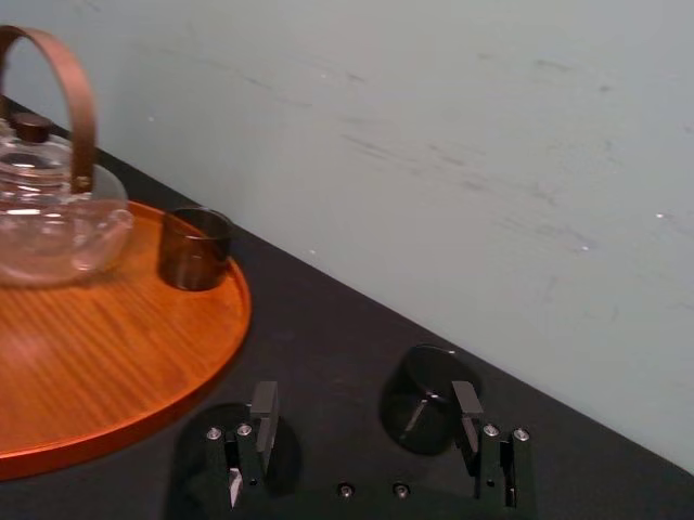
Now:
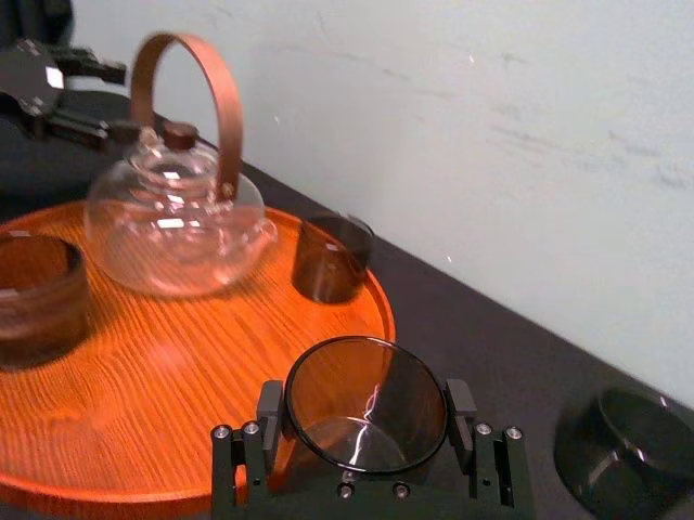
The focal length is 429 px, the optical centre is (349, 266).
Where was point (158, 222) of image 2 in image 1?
[10, 211]
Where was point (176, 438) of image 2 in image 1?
[25, 411]
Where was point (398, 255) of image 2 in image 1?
[266, 248]
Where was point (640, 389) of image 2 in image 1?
[461, 354]
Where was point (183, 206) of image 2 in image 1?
[36, 195]
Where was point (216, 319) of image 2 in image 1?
[74, 305]
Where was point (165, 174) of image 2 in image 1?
[17, 164]
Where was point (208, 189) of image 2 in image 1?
[62, 179]
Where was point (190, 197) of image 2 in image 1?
[43, 187]
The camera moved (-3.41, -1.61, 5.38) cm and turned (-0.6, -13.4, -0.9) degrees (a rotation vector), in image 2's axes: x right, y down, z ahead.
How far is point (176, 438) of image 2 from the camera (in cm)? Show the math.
Match in image 1: (25, 411)
Lens distortion: small
With the camera's turn undone = (25, 411) rotated by (0.6, 13.4, 0.9) degrees = (160, 384)
Parallax in y = 384 - 438 = -54 px
Pixels from centre = 384 - 266 = 118 px
Depth = (focal length * move down - pixels from centre * move ahead) / parallax = (429 * (-1.61) - 118 * 5.38) / (-54) = (-690.69 - 634.84) / (-54) = -1325.53 / (-54) = 24.5 cm
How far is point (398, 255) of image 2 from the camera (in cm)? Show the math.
Match in image 1: (266, 248)
Lens distortion: small
With the camera's turn undone = (266, 248) rotated by (0.6, 13.4, 0.9) degrees = (368, 243)
Parallax in x = 368 - 398 = -30 px
Pixels from centre = 368 - 349 = 19 px
Depth = (focal length * move right - pixels from centre * move ahead) / parallax = (429 * (-3.41) - 19 * 5.38) / (-30) = (-1462.89 - 102.22) / (-30) = -1565.11 / (-30) = 52.2 cm
